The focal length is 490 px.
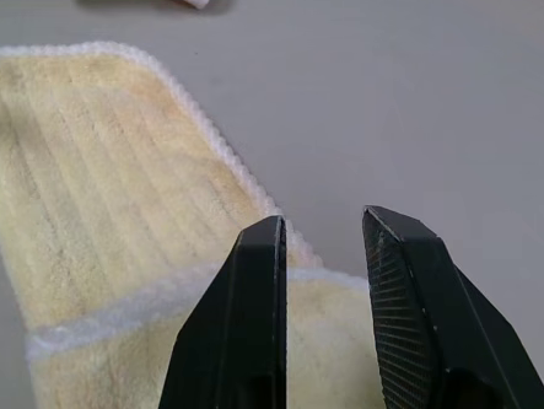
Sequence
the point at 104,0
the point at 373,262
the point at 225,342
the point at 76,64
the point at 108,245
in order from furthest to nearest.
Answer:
the point at 104,0 > the point at 76,64 > the point at 108,245 > the point at 373,262 > the point at 225,342

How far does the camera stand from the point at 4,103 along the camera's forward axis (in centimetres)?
25.3

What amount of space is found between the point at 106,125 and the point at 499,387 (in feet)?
0.777

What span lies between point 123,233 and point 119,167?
4.4 cm

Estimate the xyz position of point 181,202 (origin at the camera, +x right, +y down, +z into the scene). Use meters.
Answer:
(-0.041, -0.001, 0.223)

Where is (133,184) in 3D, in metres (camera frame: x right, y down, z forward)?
(-0.064, -0.009, 0.226)

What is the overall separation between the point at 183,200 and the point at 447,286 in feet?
0.557

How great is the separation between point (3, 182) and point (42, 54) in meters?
0.096

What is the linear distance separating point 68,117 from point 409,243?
0.740 ft

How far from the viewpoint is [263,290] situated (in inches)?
2.77

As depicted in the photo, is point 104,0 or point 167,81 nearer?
point 167,81

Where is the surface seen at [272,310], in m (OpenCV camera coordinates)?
(0.000, 0.015, 0.067)

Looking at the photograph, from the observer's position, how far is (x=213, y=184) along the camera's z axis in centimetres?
23.8

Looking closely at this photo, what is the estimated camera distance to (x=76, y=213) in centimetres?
20.8

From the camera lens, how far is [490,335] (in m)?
0.063

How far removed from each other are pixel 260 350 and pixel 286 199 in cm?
18.1

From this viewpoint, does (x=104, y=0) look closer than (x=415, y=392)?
No

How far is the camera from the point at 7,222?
7.98 inches

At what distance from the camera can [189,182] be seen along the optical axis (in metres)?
0.235

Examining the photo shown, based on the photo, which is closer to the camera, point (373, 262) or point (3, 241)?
point (373, 262)

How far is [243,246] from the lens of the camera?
79 millimetres

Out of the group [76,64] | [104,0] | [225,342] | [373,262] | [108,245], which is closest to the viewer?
[225,342]

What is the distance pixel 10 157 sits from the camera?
22.8 centimetres
